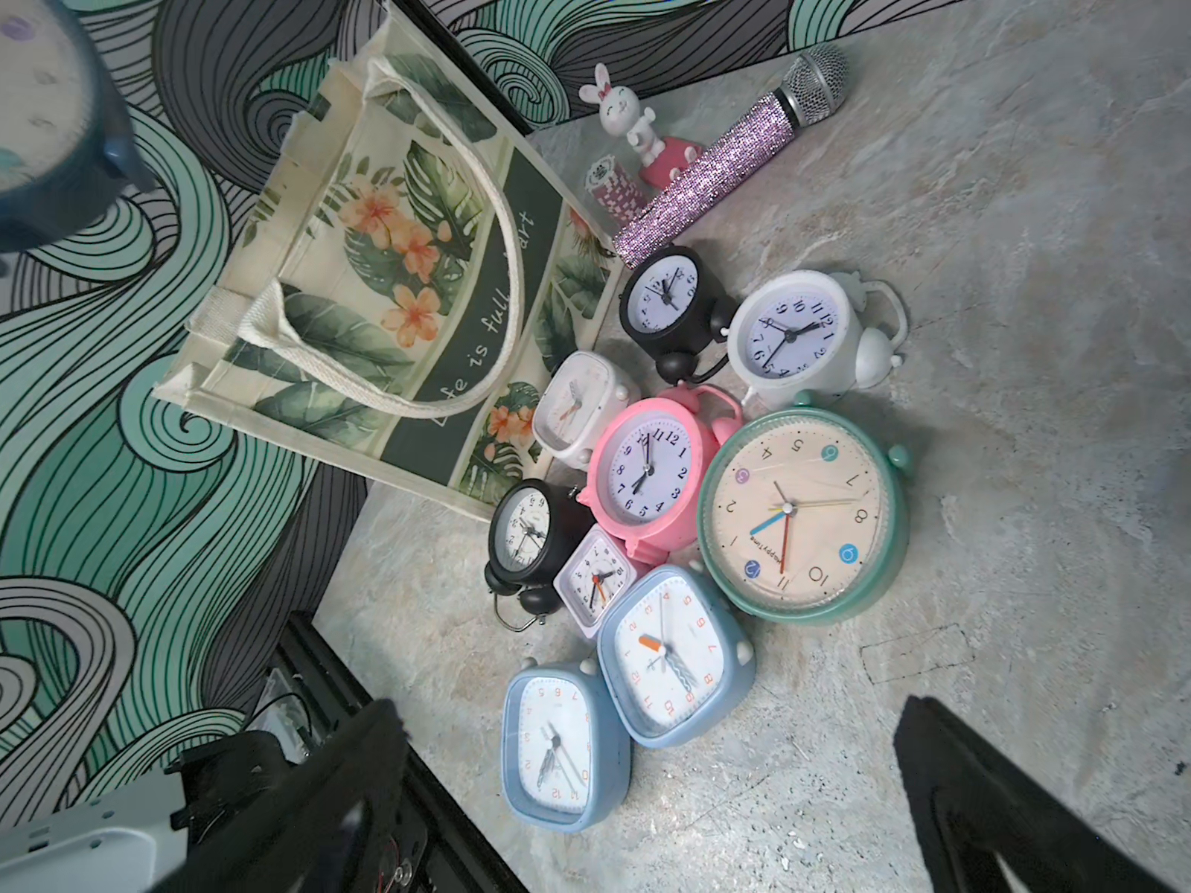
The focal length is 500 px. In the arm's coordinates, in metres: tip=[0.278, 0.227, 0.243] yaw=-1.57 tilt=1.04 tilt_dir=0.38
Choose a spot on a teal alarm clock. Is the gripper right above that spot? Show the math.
Teal alarm clock: at (804, 525)
Going straight down, the gripper lands at: (877, 719)
Error right in the picture ~ -0.018 m
Error up in the picture ~ 0.099 m
Picture right, in the arm's axes = (cos(yaw), sin(yaw)) = (cos(-1.57), sin(-1.57)) = (0.001, -1.000)
Picture up, in the arm's axes = (-sin(yaw), cos(yaw)) = (1.000, 0.001)
Move = error right * picture right + error up * picture up = -0.018 * (0.001, -1.000) + 0.099 * (1.000, 0.001) = (0.099, 0.018) m
New position = tip + move = (0.278, 0.227) + (0.099, 0.018) = (0.377, 0.245) m
Length of the move = sqrt(0.099**2 + 0.018**2) = 0.101 m
Lined up (within 0.02 m)? 0.101 >= 0.02, so no
